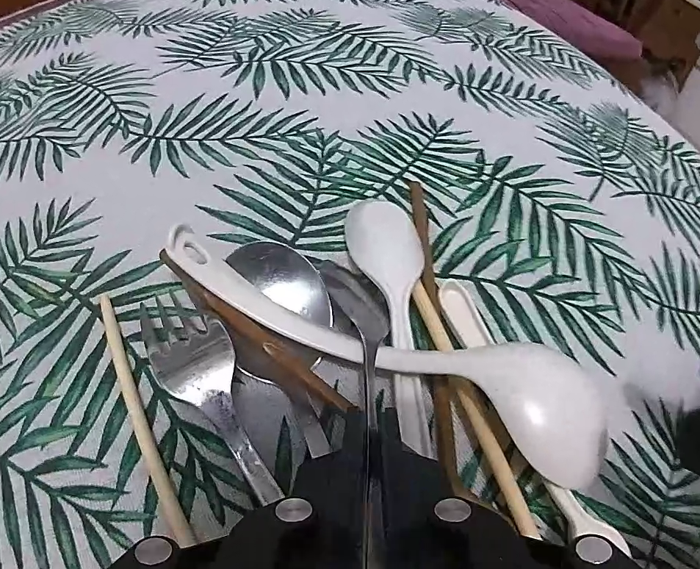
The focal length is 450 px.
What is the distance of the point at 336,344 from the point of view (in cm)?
14.8

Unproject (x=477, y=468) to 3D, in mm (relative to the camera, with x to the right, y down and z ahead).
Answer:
(43, 61, 138)

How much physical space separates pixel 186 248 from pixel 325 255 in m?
0.060

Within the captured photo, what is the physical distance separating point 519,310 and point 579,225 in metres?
0.078

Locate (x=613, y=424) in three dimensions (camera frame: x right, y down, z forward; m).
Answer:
(0.105, 0.055, 0.151)

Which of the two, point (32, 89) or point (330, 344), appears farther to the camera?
point (32, 89)

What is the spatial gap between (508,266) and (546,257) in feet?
0.079

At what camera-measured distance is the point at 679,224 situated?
239 mm

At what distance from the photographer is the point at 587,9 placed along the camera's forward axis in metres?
0.928

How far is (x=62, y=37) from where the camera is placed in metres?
0.318

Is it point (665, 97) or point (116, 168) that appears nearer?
point (116, 168)

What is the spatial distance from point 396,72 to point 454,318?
0.209 meters

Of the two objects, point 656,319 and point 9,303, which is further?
point 656,319

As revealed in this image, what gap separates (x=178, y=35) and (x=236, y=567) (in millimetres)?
380

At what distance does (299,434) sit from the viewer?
5.52 inches

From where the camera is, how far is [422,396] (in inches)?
5.80

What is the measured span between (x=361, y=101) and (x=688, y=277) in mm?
224

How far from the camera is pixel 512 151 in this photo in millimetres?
252

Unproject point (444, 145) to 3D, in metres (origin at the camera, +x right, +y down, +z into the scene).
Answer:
(0.053, -0.079, 0.244)

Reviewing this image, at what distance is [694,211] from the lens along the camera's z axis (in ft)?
0.832

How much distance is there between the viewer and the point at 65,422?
0.428ft

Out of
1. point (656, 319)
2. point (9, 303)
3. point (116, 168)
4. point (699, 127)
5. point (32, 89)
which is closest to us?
point (9, 303)

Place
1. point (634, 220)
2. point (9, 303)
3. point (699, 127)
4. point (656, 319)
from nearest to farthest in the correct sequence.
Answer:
point (9, 303), point (656, 319), point (634, 220), point (699, 127)
